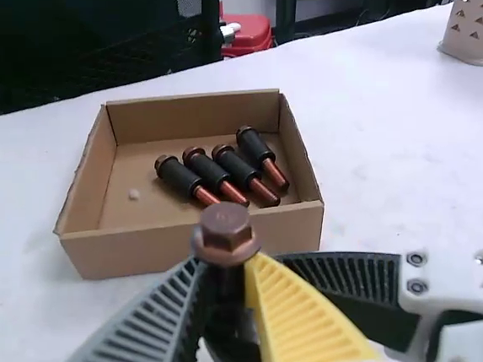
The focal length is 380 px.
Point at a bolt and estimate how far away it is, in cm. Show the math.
Position in the image: (224, 229)
Endpoints: (212, 205), (232, 266)
Size in pixels = √((232 - 212)² + (266 - 205)²) = 64 px
True size ≈ 2.1 cm
Depth = focal length × true size / size in pixels = 380 × 2.1 / 64 = 12.5 cm
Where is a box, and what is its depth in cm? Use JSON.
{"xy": [140, 244], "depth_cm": 25.9}
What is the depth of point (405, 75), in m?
0.46
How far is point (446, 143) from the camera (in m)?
0.37
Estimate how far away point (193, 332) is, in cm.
9.8
